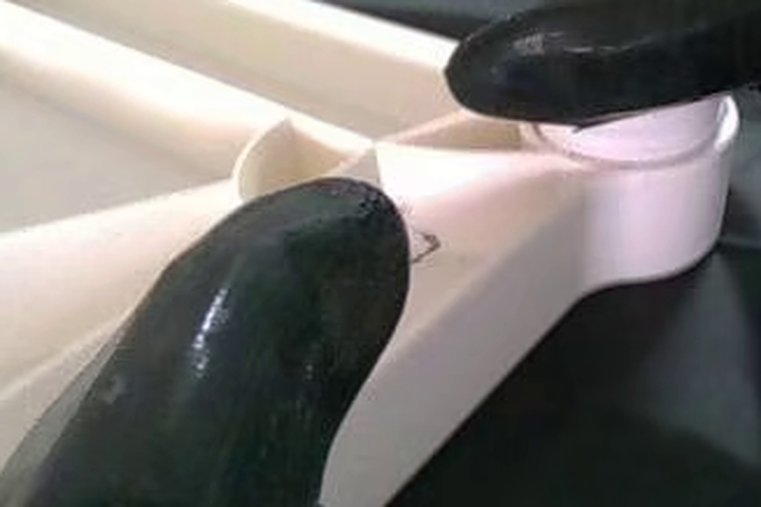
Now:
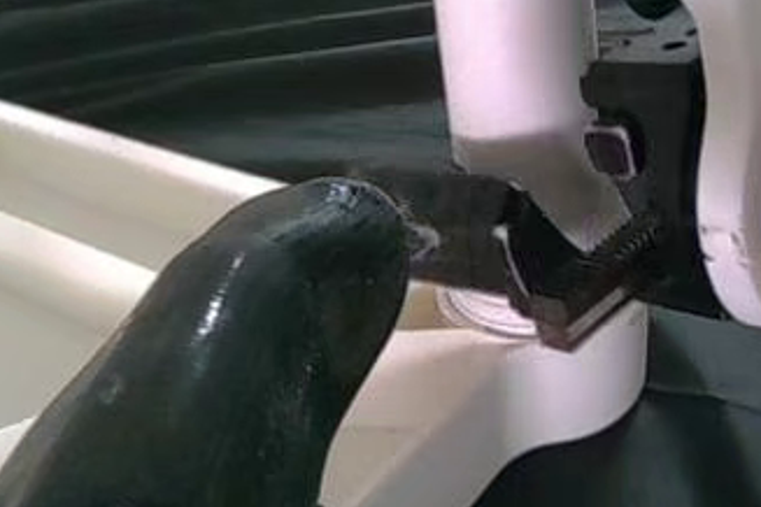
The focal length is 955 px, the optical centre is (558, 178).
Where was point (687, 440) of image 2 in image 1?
[757, 294]
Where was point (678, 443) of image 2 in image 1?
[747, 296]
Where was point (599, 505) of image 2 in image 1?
[664, 351]
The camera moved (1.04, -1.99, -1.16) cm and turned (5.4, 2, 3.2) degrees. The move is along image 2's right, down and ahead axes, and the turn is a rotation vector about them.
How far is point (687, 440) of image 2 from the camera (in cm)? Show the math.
Match in image 1: (757, 294)
Lens distortion: small
With the camera's turn undone = (757, 294) rotated by (-5.4, -2, -3.2) degrees = (734, 375)
Shift in y = 375 − 440 = -65 px
Pixels from centre = 375 − 178 = 197 px
Depth = (focal length × move down − pixels from centre × move ahead) ÷ shift = (955 × (-1.99) − 197 × (-1.16)) ÷ (-65) = (-1900.45 − (-228.52)) ÷ (-65) = -1671.93 ÷ (-65) = 25.7 cm
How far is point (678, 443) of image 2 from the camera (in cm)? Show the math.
Match in image 1: (747, 296)
Lens distortion: small
With the camera's turn undone = (747, 296) rotated by (-5.4, -2, -3.2) degrees = (724, 378)
Shift in y = 378 − 443 = -65 px
Pixels from centre = 378 − 178 = 200 px
Depth = (focal length × move down − pixels from centre × move ahead) ÷ shift = (955 × (-1.99) − 200 × (-1.16)) ÷ (-65) = (-1900.45 − (-232)) ÷ (-65) = -1668.45 ÷ (-65) = 25.7 cm
